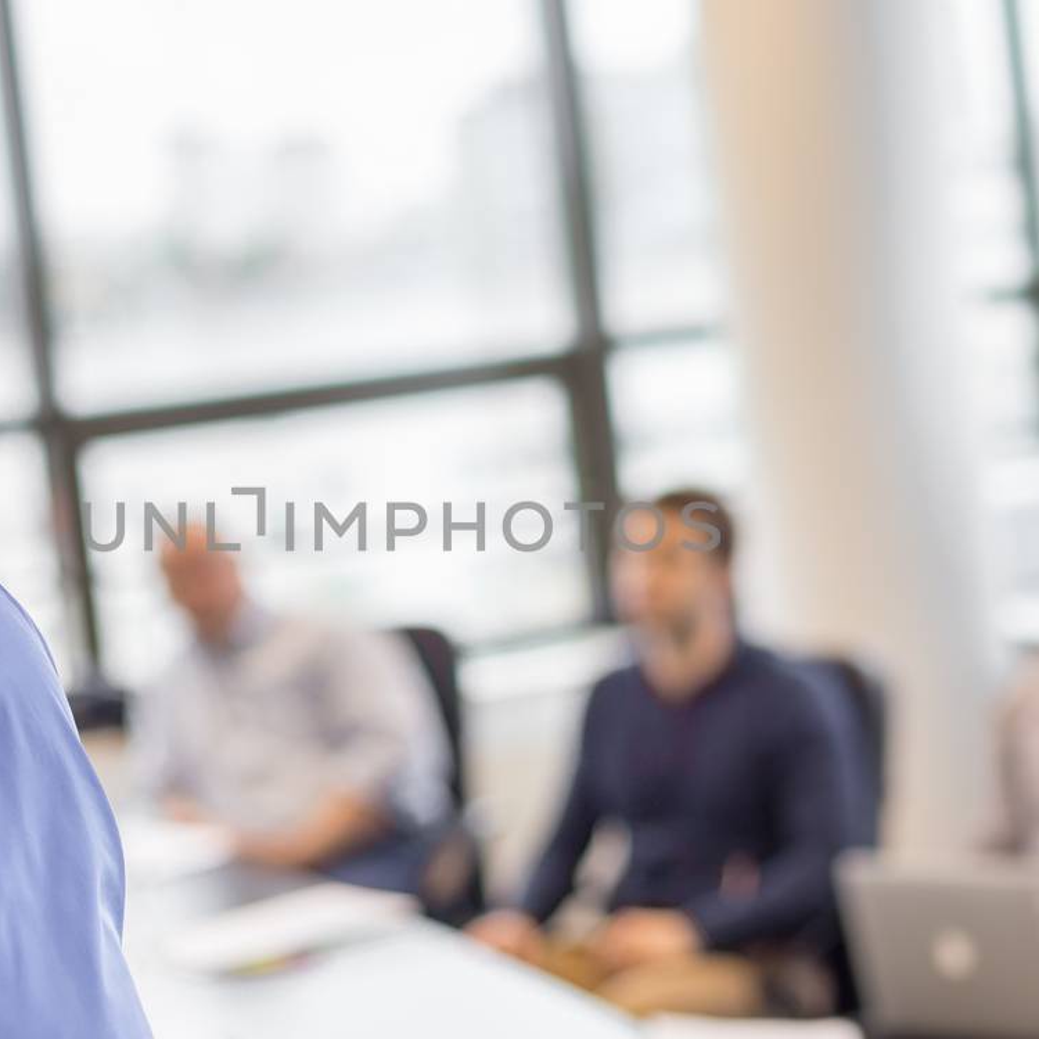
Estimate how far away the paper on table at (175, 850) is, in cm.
335.7
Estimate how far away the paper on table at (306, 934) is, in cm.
272.5
